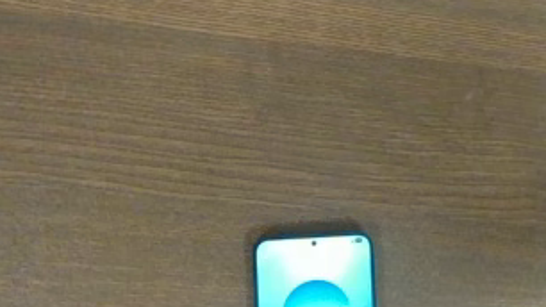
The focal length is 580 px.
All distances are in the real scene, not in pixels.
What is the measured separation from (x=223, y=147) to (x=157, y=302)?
0.334 ft

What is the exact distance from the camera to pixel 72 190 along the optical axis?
35.4 centimetres

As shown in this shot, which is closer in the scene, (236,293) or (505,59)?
(236,293)

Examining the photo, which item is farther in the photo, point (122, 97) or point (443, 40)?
point (443, 40)

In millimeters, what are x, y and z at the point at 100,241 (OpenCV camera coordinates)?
(-101, 53, 354)

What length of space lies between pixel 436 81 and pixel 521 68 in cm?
6.5

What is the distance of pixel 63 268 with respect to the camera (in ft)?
1.150

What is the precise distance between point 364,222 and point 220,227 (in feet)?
0.302

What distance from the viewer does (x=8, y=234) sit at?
34.9 cm

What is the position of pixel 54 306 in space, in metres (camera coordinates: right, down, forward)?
(-0.127, 0.089, 0.348)

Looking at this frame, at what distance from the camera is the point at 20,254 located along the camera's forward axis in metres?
0.349

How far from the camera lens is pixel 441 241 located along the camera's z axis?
0.376 m

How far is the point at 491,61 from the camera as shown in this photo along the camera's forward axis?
0.389 metres

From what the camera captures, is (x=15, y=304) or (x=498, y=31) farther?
(x=498, y=31)

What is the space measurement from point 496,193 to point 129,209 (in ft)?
0.787

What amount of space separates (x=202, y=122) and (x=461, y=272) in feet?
0.642

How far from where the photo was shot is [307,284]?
1.168ft

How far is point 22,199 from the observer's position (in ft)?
1.153

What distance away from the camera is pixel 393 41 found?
38.2 cm

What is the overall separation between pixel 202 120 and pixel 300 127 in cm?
6.1

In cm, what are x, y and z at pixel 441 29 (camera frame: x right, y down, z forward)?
(11.5, -8.4, 38.7)
